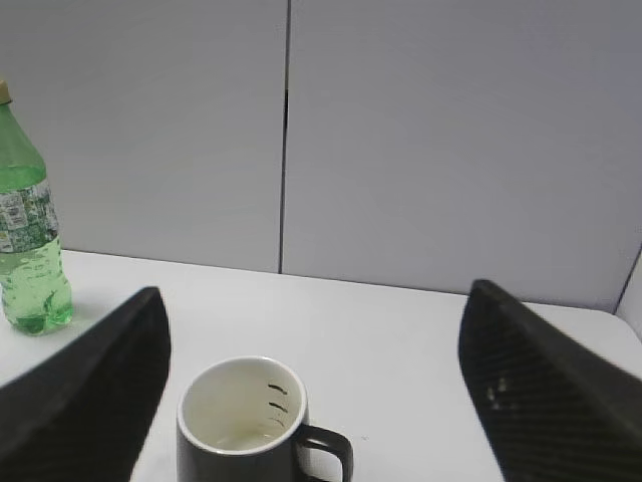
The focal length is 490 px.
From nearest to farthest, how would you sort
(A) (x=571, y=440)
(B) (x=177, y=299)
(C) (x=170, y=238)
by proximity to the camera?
(A) (x=571, y=440) → (B) (x=177, y=299) → (C) (x=170, y=238)

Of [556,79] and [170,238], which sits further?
[170,238]

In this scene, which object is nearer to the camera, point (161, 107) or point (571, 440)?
point (571, 440)

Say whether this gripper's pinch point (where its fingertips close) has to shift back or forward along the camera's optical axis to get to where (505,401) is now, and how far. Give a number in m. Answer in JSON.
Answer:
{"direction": "back", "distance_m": 0.021}

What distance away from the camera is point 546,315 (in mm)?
533

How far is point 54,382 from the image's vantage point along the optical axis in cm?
7.9

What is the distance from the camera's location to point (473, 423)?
1.323ft

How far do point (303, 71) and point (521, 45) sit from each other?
198 mm

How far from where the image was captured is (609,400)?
73 millimetres

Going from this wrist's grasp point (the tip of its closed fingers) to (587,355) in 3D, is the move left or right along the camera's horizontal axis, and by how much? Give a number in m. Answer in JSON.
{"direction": "right", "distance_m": 0.048}

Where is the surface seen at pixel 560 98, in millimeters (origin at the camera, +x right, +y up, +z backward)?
(219, 114, -458)

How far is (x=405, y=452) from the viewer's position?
1.232ft

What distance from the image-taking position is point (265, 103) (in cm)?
49.3

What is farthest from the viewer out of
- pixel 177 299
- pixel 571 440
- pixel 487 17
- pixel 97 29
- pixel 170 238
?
pixel 170 238

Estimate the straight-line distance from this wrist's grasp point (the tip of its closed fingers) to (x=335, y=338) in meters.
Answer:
0.377

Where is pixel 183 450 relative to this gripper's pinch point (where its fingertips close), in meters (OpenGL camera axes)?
(-0.080, -0.107, -0.168)

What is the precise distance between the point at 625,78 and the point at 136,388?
48.8 cm

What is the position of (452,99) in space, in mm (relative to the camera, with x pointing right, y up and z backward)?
(123, 117, -469)

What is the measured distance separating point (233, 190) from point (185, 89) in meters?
0.115

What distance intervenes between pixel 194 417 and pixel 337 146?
0.966 feet

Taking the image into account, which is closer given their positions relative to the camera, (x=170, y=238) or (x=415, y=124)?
(x=415, y=124)

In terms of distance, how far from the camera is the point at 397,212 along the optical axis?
53.1 centimetres

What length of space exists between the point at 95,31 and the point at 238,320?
317mm

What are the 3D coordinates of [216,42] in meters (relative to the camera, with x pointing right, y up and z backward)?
(-0.102, 0.172, -0.471)

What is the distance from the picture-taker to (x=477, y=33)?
0.440 m

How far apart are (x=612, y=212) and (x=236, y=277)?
0.408 m

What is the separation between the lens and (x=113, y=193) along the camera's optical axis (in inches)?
22.40
